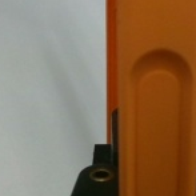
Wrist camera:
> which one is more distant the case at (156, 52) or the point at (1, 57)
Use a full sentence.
Between the point at (1, 57) and the case at (156, 52), the one that lies farther from the camera is the point at (1, 57).
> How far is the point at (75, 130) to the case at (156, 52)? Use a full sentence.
As the crow flies, the point at (75, 130) to the case at (156, 52) is 21.5 centimeters.
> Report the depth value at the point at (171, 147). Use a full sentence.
The point at (171, 147) appears at a camera distance of 5.0 centimeters.
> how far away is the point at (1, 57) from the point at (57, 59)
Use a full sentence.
Taking depth into account, the point at (57, 59) and the point at (1, 57) are 5.8 centimeters apart.
